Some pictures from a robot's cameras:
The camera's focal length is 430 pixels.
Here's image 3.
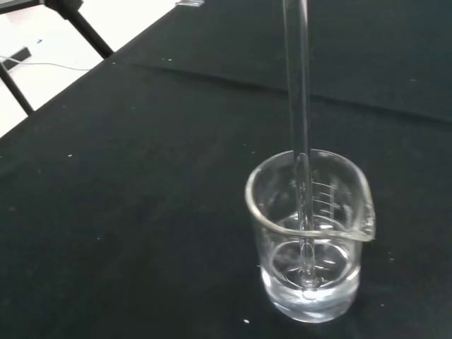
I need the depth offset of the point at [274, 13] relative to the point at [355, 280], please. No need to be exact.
The depth of the point at [274, 13] exceeds that of the point at [355, 280] by 14 inches.
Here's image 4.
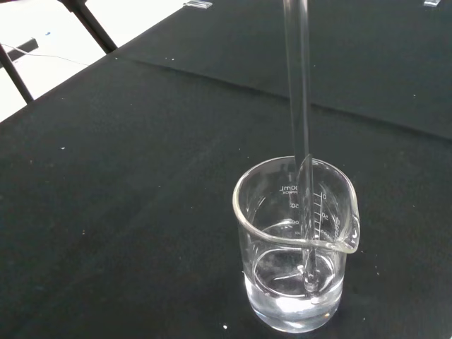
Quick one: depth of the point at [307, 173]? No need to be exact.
The point at [307, 173] lies at roughly 10 inches from the camera.
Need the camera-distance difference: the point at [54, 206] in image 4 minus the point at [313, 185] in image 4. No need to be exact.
The offset in depth of the point at [54, 206] in image 4 relative to the point at [313, 185] in image 4 is 5 inches.
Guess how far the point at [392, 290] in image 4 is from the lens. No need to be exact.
Relative to the camera, the point at [392, 290] in image 4 sits at a depth of 12 inches.
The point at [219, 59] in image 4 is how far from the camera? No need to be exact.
Relative to the camera, the point at [219, 59] in image 4 sits at a depth of 22 inches.
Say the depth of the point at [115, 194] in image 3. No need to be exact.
In camera coordinates, the point at [115, 194] in image 3 has a depth of 16 inches.
